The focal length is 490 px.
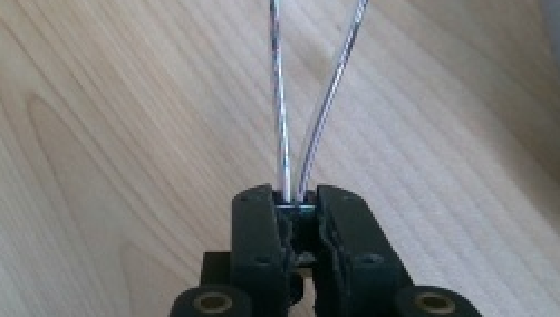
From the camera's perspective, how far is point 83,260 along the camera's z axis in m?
0.15

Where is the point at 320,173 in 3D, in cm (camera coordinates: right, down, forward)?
(1.2, 0.5, 15.0)

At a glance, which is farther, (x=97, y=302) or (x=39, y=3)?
(x=39, y=3)

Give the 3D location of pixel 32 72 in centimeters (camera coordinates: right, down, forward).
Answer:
(-8.2, -2.8, 15.8)

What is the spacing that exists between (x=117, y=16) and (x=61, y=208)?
65 millimetres

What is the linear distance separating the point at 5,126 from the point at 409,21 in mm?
134

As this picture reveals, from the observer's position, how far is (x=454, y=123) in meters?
0.15

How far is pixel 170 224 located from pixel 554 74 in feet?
0.41

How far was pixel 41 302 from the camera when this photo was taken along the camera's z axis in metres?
0.14

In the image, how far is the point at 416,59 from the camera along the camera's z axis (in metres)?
0.16

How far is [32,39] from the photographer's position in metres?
0.16

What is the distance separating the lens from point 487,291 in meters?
0.14

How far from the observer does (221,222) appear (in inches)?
5.80

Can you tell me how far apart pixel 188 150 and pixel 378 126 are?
59mm

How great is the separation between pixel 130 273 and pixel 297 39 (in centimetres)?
9.0

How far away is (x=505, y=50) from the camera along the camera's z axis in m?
0.16

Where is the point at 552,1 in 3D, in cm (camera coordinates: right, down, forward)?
(8.1, -4.6, 15.2)

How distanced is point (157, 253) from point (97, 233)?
20 millimetres

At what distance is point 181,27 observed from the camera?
0.525 ft
